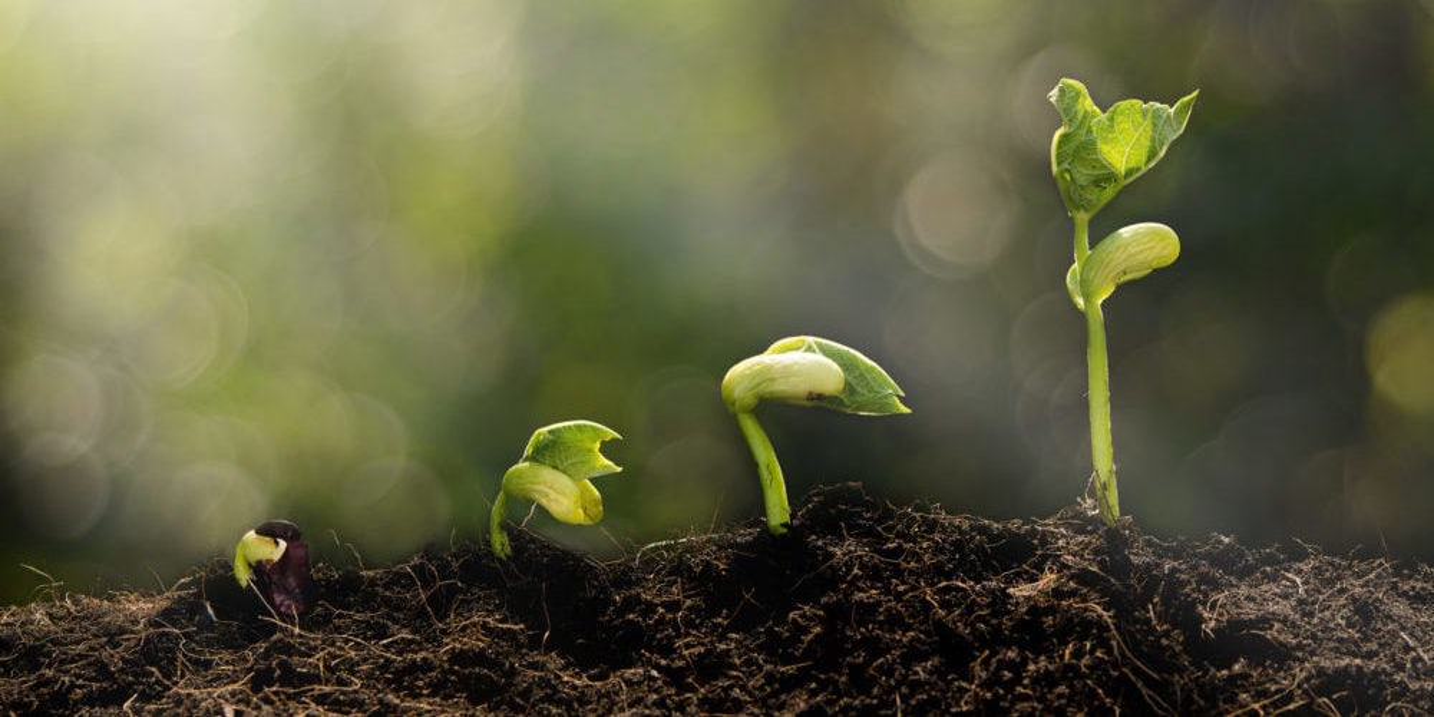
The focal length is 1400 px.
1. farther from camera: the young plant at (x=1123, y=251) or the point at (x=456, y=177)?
The point at (x=456, y=177).
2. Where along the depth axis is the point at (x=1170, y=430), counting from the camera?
Around 29 centimeters.
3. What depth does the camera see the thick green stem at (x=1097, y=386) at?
Around 24 centimeters.
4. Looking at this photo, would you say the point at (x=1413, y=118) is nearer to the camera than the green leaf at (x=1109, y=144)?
No.
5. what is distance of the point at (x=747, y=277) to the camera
Around 30 centimeters.
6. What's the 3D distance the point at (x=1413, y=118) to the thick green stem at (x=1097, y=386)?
Around 9 centimeters.
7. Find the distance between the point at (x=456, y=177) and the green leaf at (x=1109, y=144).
Around 14 centimeters.
